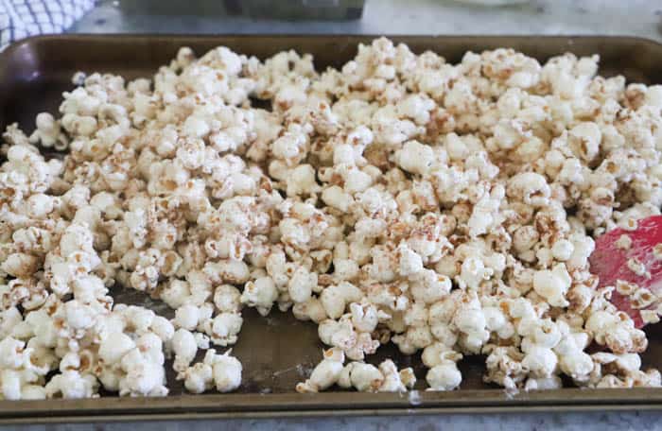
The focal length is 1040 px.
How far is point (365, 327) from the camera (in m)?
0.591
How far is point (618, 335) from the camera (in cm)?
58.1
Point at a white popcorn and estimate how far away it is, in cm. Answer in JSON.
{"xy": [324, 371], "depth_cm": 57.2}
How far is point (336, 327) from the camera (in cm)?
59.6
